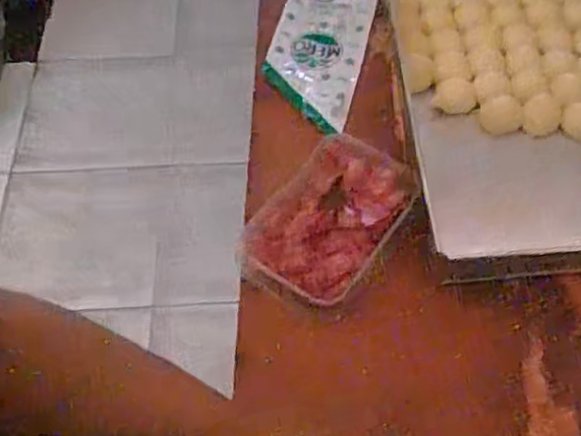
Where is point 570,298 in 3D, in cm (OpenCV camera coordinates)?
(24.3, 7.0, 54.9)

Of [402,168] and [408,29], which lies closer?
[402,168]

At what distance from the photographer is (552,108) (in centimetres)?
69.0

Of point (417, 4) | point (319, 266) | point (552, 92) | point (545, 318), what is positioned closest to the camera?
point (545, 318)

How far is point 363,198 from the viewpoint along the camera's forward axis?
2.067ft

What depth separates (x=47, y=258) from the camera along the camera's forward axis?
23.85 inches

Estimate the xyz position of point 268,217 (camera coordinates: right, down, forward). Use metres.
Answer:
(-0.021, -0.001, 0.631)

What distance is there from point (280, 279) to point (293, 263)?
20 millimetres

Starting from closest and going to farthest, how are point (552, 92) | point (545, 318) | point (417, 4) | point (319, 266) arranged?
point (545, 318) → point (319, 266) → point (552, 92) → point (417, 4)

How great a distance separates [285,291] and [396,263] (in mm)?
105

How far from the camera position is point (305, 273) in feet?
1.974

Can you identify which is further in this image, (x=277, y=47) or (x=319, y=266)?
(x=277, y=47)

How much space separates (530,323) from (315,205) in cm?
22.7

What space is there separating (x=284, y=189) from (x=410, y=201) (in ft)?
0.413

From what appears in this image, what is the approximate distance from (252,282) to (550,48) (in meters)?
0.433

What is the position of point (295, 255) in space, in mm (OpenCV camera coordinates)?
(5, 35, 613)

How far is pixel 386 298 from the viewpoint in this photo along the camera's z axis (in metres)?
0.578

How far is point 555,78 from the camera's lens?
2.307ft

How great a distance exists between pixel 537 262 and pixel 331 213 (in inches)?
7.69

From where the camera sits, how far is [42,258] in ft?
1.996

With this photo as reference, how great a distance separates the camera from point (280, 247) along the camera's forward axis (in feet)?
2.026

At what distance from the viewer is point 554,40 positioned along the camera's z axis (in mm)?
726

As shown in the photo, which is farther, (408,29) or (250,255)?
(408,29)
